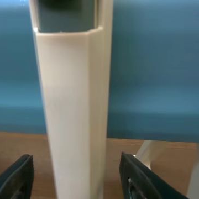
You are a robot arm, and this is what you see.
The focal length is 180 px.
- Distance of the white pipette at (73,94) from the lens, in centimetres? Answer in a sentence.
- Looking through the camera, the white pipette at (73,94) is about 6.1 cm away.
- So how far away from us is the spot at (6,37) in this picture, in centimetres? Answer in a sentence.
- In this image, the depth of the spot at (6,37) is roughly 7.9 cm.
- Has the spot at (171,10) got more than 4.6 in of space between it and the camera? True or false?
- False
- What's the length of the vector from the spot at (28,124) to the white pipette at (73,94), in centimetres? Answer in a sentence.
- From the spot at (28,124) to the white pipette at (73,94) it is 5.2 cm.
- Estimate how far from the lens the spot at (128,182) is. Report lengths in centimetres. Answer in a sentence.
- From the lens, the spot at (128,182) is about 9.6 cm away.
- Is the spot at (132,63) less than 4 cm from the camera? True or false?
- False
